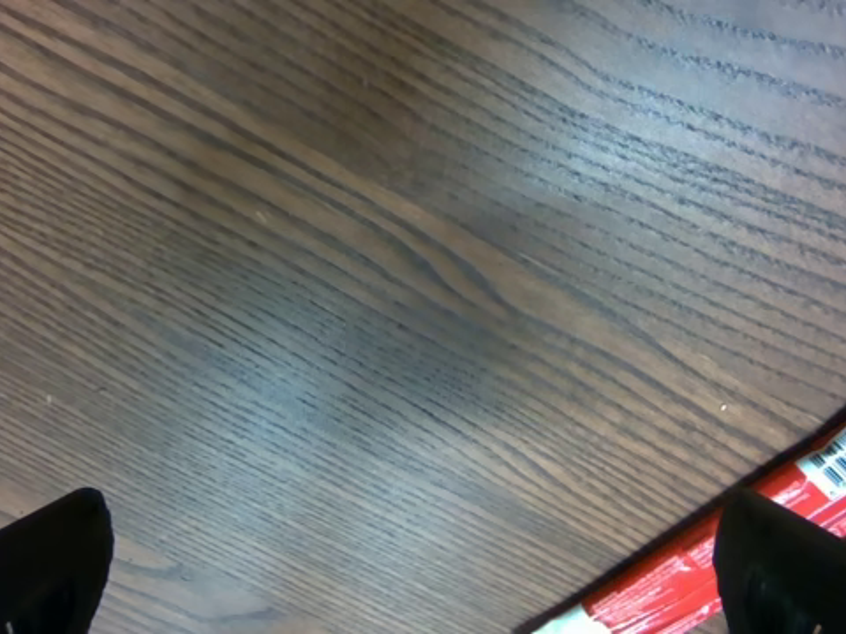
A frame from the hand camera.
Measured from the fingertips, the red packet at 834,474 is 14.8 cm away.
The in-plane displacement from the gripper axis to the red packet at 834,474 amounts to 12.8 cm to the right and 4.3 cm down.
